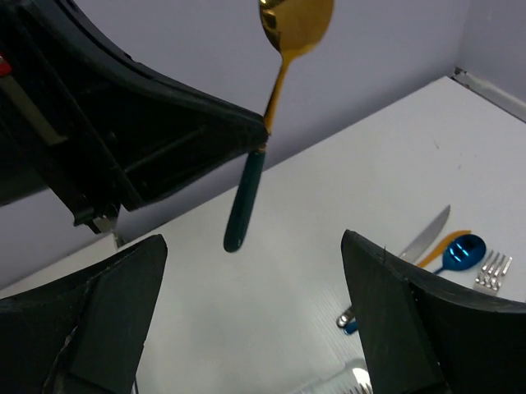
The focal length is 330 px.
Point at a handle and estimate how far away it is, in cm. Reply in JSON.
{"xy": [247, 190], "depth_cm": 20.8}
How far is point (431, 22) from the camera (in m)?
0.546
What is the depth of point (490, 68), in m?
0.578
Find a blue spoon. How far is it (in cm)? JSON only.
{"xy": [464, 252], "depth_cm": 40.1}
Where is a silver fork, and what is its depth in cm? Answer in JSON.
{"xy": [496, 266], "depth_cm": 40.0}
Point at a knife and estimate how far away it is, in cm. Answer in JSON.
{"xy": [413, 250], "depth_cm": 43.8}
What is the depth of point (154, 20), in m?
0.386
